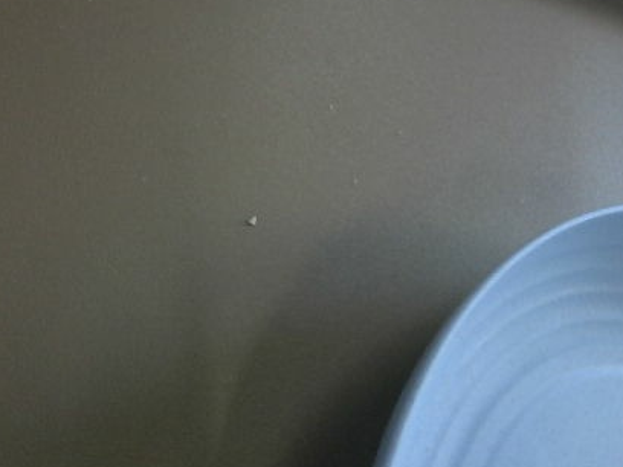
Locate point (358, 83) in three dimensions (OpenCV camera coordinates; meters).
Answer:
(0.014, -0.046, 0.220)

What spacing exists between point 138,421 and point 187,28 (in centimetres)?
10.8

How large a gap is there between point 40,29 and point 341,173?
0.294ft

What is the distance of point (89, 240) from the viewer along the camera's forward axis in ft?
0.580

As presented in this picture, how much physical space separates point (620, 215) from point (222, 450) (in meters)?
0.128

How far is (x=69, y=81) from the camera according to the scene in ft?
0.607

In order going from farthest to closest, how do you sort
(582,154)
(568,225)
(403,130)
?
(582,154) > (403,130) > (568,225)

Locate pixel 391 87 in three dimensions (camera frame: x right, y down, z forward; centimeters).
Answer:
(2.5, -4.6, 22.5)

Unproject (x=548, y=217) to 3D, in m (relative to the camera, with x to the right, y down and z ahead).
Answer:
(0.079, -0.005, 0.238)

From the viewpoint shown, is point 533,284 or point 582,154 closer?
point 533,284

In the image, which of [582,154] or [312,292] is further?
[582,154]

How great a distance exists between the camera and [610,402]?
8.57 inches

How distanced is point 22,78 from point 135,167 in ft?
0.115

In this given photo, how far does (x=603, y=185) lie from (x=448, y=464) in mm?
122

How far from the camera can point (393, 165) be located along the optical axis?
0.218 metres

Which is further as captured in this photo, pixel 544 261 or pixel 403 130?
pixel 403 130

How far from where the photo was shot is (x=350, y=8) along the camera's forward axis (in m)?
0.226

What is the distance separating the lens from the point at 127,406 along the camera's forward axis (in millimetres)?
170

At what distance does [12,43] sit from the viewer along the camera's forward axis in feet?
0.596

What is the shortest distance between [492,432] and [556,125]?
4.42 inches

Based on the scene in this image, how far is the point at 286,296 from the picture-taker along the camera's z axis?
193 mm

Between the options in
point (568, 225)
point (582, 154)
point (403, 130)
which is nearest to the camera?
point (568, 225)

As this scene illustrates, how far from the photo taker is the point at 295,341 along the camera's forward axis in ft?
0.627
